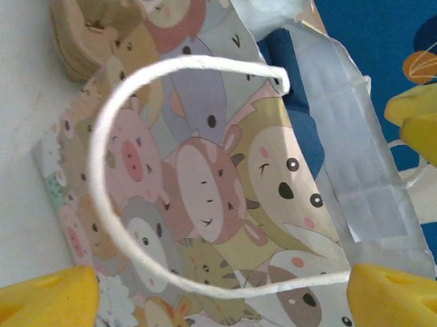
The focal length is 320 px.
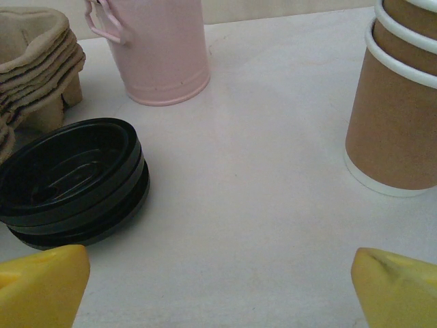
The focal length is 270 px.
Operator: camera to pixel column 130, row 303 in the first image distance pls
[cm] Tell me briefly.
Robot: Depth: 24.5 cm.
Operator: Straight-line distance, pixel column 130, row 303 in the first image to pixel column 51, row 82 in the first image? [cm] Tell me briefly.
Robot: It comes to 24.6 cm.
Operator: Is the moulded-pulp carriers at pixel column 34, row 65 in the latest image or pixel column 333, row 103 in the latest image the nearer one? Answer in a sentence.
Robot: The nearer one is the moulded-pulp carriers at pixel column 34, row 65 in the latest image.
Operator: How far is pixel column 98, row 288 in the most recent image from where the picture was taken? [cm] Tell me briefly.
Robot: I'd say 15.6 cm.
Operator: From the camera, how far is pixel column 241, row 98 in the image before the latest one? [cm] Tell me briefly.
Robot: That's 13.1 cm.
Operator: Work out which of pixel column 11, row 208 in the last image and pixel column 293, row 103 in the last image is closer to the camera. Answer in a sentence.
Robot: Pretty sure it's pixel column 11, row 208 in the last image.
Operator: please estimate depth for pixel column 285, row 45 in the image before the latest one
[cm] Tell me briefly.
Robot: The depth is 21.9 cm.
